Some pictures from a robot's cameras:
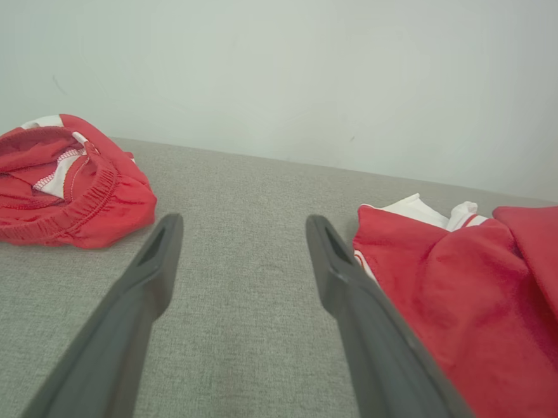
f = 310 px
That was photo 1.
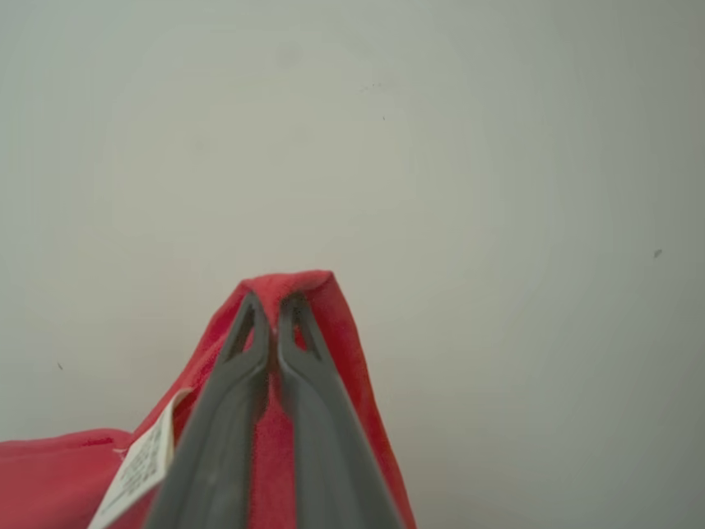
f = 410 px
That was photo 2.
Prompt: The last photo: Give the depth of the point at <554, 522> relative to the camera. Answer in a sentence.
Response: The point at <554, 522> sits about 42.7 cm away.

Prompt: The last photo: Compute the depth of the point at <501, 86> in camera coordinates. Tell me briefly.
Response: About 35.2 cm from the camera.

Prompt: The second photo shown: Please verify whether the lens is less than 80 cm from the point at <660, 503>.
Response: Yes

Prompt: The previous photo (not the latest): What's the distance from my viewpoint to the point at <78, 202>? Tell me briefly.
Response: Depth: 20.7 cm.

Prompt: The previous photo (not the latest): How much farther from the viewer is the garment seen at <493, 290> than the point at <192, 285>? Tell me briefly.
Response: Estimated 3.9 cm.

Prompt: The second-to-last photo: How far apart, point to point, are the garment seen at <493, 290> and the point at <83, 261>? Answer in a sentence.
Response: I'd say 31.1 cm.

